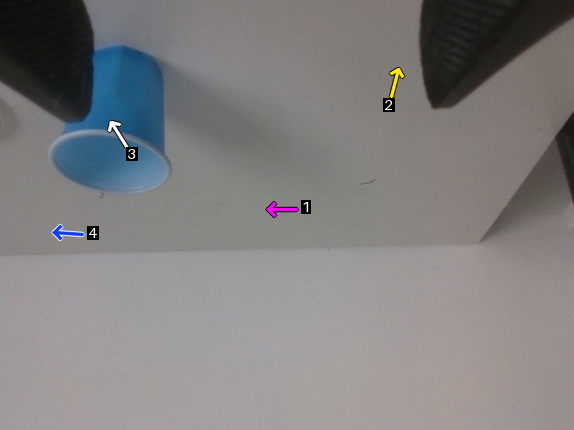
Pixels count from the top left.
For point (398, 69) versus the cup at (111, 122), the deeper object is point (398, 69).
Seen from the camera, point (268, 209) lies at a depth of fifty-six centimetres.
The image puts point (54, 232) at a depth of fifty-nine centimetres.
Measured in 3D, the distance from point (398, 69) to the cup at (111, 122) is nineteen centimetres.
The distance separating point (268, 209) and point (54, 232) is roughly twenty-four centimetres.
